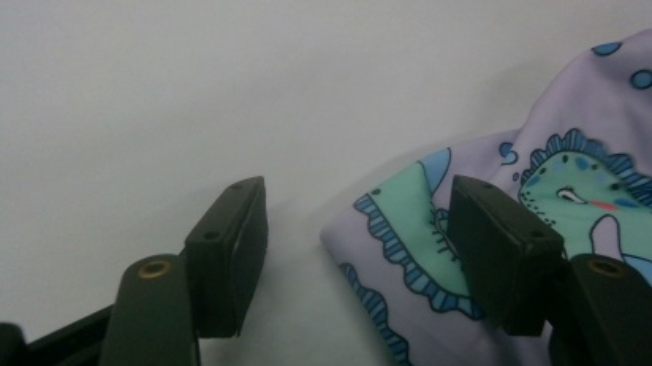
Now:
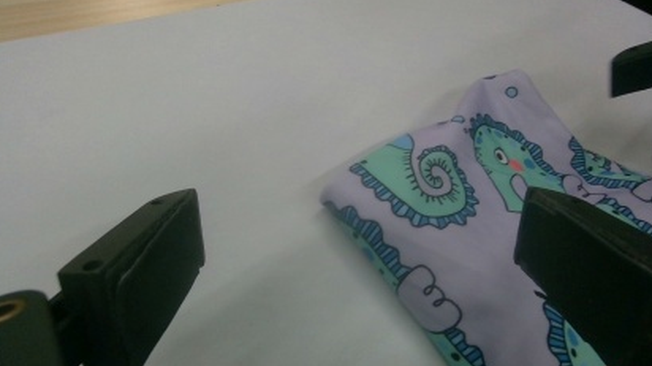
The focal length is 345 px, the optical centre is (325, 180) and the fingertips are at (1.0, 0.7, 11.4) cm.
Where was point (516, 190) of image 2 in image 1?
[597, 244]
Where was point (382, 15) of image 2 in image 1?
out of view
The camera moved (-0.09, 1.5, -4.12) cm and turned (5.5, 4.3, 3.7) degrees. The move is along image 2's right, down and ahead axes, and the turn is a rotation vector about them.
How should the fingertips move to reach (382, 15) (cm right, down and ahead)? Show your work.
Match in image 1: out of view, so can't triangulate
Depth ≈ 27.1 cm
Right of the camera = (x − centre x) × depth / focal length = (382 − 325) × 27.1 / 345 = 4.5 cm
Down from the camera = (y − centre y) × depth / focal length = (15 − 180) × 27.1 / 345 = -13.0 cm
From the fingertips = (right, down, depth) − fingertips = (4.5, -13.0, 27.1) − (1.0, 0.7, 11.4) = (3.5, -13.7, 15.7) cm
Is that point where the fingertips would close? no
